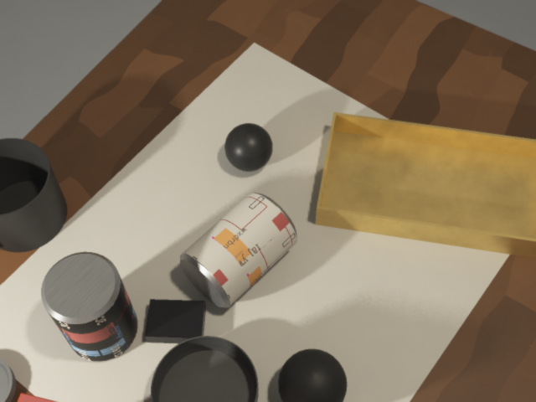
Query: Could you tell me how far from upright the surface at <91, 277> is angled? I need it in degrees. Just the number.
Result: 90
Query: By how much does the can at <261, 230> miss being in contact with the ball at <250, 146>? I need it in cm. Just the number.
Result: 4.9
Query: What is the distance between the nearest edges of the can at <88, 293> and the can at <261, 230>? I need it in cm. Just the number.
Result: 6.3
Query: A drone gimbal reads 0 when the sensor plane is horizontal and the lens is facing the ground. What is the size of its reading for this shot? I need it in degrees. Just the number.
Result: 32
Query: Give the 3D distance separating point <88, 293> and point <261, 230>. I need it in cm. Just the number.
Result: 18.6
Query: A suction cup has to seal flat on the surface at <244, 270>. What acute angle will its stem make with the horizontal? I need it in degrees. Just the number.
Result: 36
